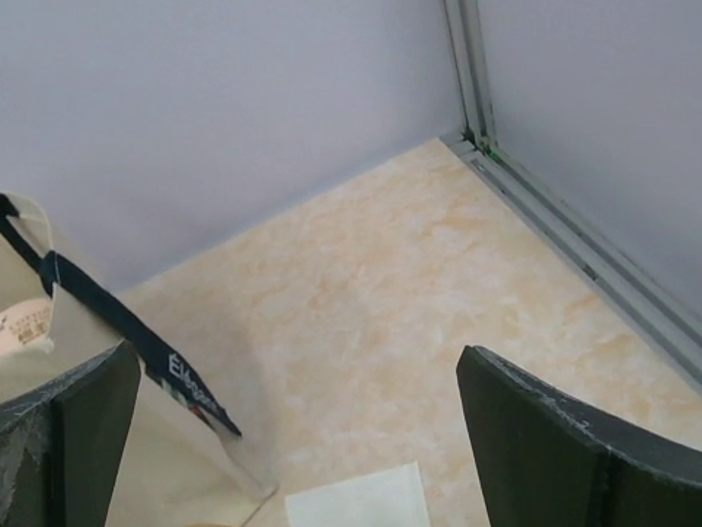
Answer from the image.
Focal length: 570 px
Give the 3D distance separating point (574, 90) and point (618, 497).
about 0.552 metres
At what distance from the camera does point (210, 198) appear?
about 0.737 metres
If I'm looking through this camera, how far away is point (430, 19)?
about 0.699 metres
